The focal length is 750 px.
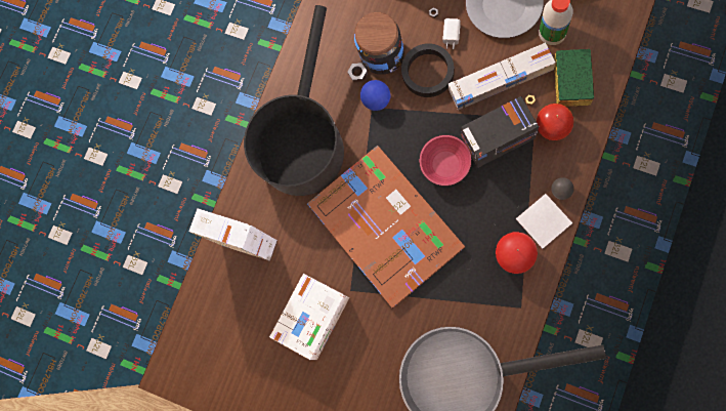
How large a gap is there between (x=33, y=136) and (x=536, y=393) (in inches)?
61.95

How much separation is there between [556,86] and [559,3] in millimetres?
160

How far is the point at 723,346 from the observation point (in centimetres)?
123.3

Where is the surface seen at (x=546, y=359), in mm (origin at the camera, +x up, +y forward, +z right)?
(-247, 1200, 295)

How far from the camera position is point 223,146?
2.11 metres

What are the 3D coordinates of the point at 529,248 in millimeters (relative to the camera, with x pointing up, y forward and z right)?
(-74, 1281, 287)

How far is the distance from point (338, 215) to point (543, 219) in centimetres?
37.4

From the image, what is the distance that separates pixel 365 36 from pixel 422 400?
65.4cm

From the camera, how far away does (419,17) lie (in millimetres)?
1455

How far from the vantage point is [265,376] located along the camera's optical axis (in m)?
1.37

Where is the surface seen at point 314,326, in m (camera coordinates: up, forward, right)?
(-0.210, 1.307, -0.083)

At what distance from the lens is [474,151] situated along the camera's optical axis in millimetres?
1312

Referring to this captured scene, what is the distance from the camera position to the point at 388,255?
1360mm

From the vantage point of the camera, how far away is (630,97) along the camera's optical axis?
198.0cm

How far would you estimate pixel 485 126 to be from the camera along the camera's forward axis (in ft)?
4.32

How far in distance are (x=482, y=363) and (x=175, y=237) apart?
1.07m

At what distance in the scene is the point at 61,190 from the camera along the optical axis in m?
2.15

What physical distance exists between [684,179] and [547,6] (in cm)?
83.9
